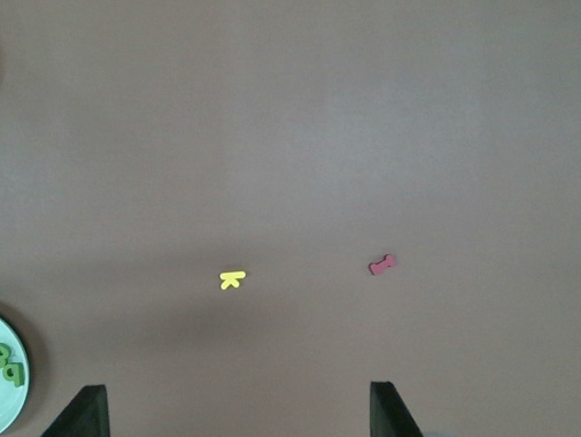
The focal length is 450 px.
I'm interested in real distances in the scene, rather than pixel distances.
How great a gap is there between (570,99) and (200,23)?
0.485 m

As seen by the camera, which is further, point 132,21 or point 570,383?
point 570,383

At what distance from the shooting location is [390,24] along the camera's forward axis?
0.575 m

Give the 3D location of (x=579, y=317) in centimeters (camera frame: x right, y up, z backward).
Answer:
(38.6, -13.3, -60.5)

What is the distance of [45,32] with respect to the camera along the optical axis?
1.853ft

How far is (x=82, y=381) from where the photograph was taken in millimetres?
594

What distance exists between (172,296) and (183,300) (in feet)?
0.050

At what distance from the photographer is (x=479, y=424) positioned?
0.612 meters

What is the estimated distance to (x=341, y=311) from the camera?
1.956 feet

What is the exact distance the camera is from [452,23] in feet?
1.894

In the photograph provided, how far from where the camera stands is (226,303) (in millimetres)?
592

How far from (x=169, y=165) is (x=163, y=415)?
344 millimetres

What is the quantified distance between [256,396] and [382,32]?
50.8 cm

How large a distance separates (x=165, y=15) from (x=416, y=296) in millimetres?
491

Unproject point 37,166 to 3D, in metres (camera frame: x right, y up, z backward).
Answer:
(-0.338, 0.070, -0.575)

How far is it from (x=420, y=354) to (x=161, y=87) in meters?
0.494

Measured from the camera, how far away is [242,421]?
603 millimetres

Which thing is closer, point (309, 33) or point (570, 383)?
point (309, 33)

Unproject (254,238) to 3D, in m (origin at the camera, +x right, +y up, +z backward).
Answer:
(-0.048, -0.027, -0.588)

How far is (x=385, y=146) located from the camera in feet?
1.920
